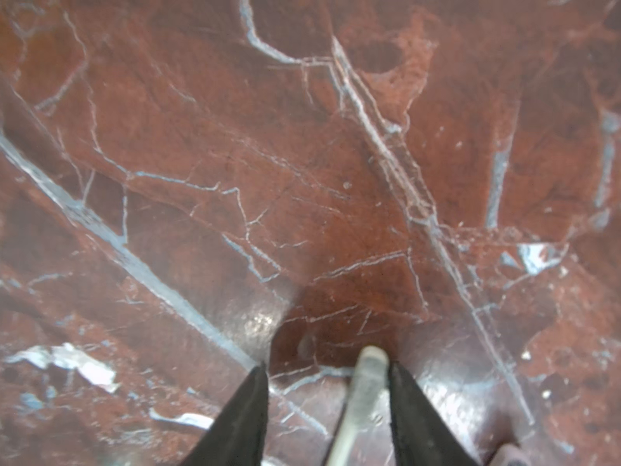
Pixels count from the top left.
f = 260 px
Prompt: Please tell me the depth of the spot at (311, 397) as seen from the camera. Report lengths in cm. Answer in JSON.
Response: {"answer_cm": 10.4}

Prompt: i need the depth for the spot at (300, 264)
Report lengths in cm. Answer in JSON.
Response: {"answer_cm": 9.6}

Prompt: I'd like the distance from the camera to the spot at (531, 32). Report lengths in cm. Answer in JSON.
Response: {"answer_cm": 7.2}

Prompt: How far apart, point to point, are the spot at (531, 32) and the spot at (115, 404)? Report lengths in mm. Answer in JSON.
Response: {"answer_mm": 203}

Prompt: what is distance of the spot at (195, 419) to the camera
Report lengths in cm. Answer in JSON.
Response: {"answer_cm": 11.6}

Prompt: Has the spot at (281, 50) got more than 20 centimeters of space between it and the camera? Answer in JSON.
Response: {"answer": false}

